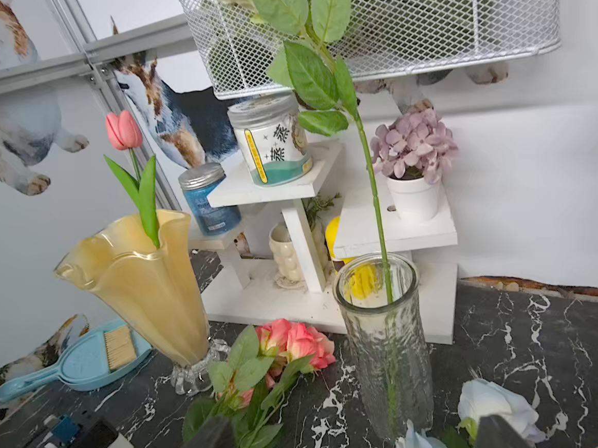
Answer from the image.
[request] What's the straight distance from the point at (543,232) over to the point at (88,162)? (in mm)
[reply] 849 millimetres
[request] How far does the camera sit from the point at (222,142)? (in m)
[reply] 0.728 metres
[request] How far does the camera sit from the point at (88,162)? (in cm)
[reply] 78.4 centimetres
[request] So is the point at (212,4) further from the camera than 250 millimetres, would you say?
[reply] yes
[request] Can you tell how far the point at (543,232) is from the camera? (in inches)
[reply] 17.7 inches
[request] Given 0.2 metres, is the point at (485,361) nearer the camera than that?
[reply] no
